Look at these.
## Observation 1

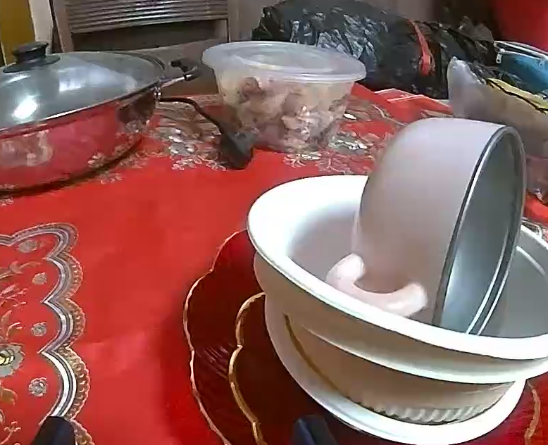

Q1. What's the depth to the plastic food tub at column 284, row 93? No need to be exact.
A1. Around 402 mm.

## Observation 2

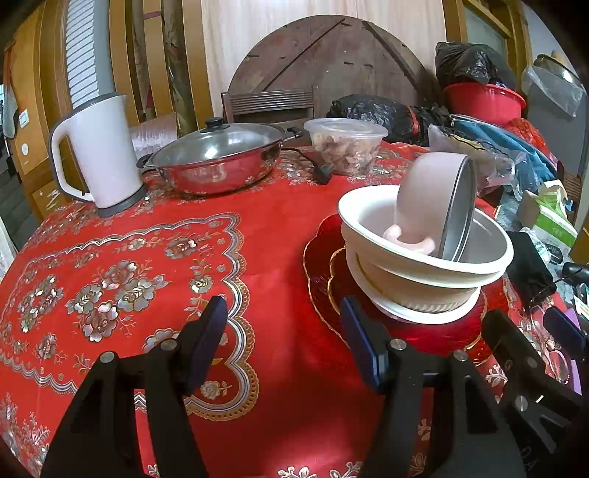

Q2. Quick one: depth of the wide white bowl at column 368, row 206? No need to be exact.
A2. Around 190 mm.

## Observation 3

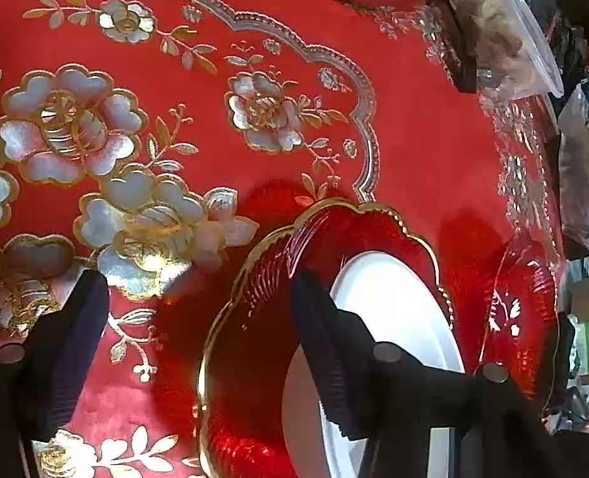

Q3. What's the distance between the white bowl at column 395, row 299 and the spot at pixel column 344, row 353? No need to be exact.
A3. Around 78 mm.

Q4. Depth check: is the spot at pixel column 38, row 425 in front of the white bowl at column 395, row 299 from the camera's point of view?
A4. Yep.

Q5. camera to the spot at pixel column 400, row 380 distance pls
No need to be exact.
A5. Around 79 mm.

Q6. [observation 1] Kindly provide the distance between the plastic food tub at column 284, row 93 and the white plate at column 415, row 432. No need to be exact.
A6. Around 329 mm.

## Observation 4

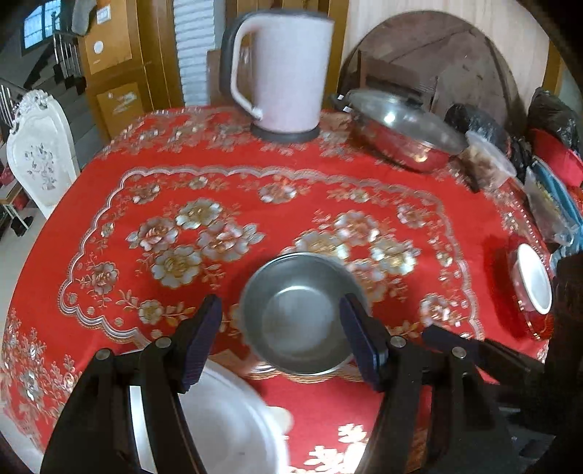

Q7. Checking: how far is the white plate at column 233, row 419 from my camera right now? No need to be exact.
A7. Around 130 mm.

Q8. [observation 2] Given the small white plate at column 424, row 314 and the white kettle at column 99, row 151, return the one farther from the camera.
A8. The white kettle.

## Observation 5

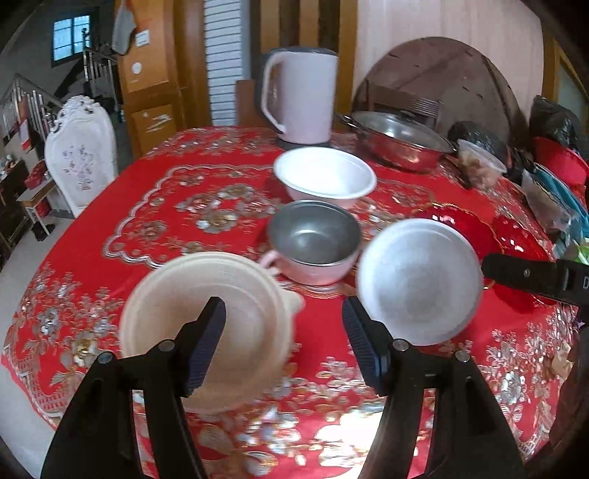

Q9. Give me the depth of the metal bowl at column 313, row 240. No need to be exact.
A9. Around 281 mm.

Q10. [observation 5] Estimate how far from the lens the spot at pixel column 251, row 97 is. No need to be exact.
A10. Around 913 mm.

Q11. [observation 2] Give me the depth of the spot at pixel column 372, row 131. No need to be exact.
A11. Around 366 mm.

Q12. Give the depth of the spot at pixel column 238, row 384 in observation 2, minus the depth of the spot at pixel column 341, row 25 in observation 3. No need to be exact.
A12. -100 mm.

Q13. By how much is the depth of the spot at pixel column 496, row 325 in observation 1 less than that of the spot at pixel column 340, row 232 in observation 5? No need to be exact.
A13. 70 mm.

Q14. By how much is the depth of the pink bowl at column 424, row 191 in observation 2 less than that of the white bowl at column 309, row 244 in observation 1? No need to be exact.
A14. 81 mm.

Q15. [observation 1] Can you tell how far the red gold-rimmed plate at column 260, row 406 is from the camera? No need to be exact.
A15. Around 168 mm.

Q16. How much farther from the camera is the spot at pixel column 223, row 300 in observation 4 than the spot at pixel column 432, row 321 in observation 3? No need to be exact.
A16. 38 mm.

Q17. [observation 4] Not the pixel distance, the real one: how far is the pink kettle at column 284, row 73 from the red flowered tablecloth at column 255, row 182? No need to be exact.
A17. Around 186 mm.

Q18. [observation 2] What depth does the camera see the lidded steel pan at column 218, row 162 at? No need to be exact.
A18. Around 308 mm.

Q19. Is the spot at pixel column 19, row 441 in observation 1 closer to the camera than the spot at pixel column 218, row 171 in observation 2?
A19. Yep.

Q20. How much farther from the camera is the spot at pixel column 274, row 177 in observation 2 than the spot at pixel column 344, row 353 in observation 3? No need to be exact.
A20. 331 mm.

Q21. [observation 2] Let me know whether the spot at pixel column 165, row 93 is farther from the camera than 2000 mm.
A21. Nope.

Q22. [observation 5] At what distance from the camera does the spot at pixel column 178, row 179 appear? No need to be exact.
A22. Around 409 mm.

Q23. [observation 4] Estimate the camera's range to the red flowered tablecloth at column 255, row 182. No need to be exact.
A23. Around 313 mm.

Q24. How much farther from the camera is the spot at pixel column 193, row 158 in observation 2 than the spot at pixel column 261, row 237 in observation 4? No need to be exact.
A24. 181 mm.

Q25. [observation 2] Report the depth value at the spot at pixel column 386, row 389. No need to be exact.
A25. Around 60 mm.

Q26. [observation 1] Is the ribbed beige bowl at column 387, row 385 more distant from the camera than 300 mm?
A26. Nope.

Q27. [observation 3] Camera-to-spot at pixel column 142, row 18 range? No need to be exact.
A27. Around 157 mm.

